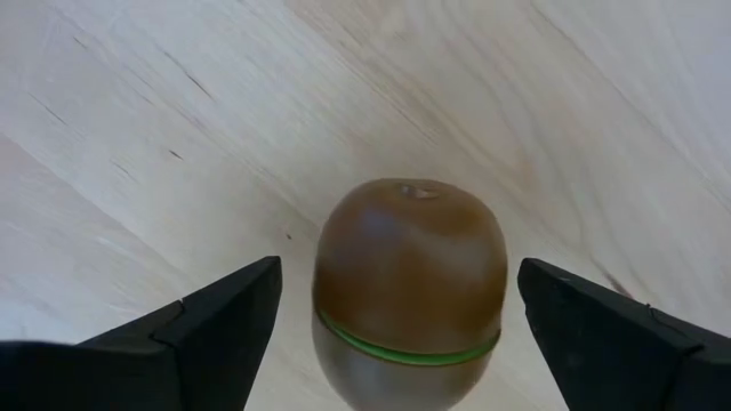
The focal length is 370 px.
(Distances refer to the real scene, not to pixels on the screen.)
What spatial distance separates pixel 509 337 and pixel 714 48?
11.3 cm

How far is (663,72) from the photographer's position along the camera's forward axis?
115 mm

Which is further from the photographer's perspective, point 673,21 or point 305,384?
point 305,384

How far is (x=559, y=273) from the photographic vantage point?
0.09 m

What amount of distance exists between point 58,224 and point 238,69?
94 mm

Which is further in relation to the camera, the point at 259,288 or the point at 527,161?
the point at 527,161

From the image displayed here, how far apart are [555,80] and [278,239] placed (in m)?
0.11

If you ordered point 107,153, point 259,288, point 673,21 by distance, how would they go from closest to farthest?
point 259,288 < point 673,21 < point 107,153

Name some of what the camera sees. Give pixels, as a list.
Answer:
- green band (410, 356)

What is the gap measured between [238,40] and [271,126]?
0.03 m

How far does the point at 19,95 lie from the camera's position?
5.19 inches

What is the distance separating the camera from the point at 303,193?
0.430 feet

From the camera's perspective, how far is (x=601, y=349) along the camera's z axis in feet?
0.24

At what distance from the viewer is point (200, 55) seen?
0.408ft

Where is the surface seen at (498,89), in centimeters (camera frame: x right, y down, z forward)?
(4.2, -3.9, 12.0)

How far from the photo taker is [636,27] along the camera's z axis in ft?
0.37

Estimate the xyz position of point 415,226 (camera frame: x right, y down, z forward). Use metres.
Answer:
(0.012, 0.005, 0.098)

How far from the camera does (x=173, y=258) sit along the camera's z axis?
0.14 meters
